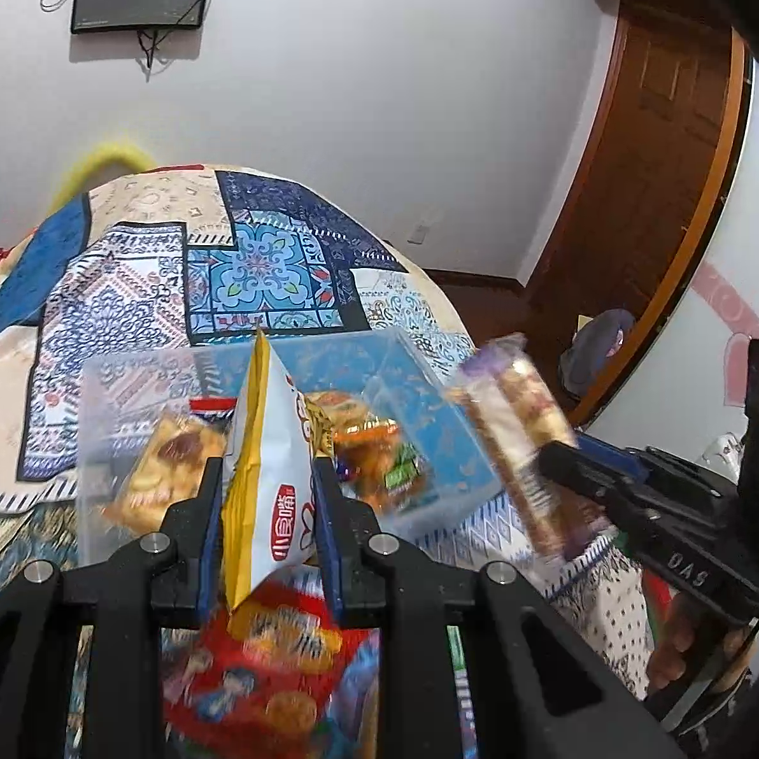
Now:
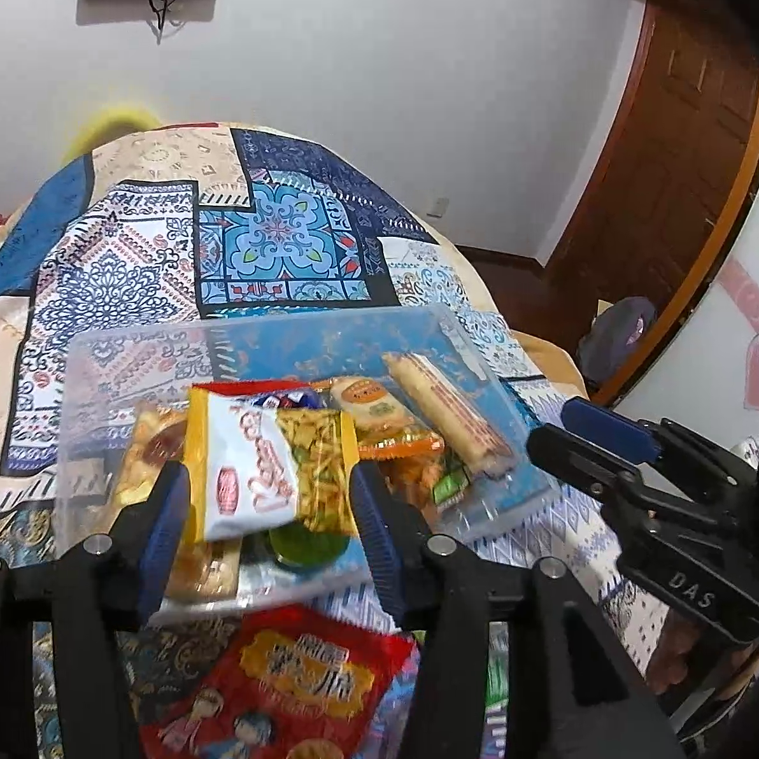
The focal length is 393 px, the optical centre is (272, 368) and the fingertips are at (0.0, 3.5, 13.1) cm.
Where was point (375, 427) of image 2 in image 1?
[340, 419]
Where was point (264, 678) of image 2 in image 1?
[247, 641]
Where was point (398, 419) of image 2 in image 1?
[359, 413]
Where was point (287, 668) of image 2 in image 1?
[266, 633]
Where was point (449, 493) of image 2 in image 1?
[399, 481]
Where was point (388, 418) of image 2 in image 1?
[350, 412]
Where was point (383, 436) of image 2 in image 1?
[347, 425]
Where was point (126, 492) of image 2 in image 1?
[138, 492]
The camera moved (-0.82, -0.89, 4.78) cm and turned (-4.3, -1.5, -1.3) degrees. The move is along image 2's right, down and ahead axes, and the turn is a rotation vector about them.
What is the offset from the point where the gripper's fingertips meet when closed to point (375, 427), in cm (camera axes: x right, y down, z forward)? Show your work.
Match in image 1: (340, 419)
Lens distortion: too large to triangulate
Depth by eye ~ 20.9 cm
Right of the camera ~ 5.7 cm
Down from the camera ~ 3.2 cm
From the fingertips = (right, down, depth) - fingertips = (5.7, 3.2, 20.9) - (0.0, 3.5, 13.1) = (5.7, -0.3, 7.8) cm
Would closing now pinch that exact spot? no
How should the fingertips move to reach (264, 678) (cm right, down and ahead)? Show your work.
Match in image 1: (247, 641)
Lens distortion: too large to triangulate
Depth by eye ~ 13.8 cm
Right of the camera ~ -0.4 cm
Down from the camera ~ 14.2 cm
From the fingertips = (right, down, depth) - fingertips = (-0.4, 14.2, 13.8) - (0.0, 3.5, 13.1) = (-0.4, 10.7, 0.7) cm
Would closing now pinch that exact spot? no
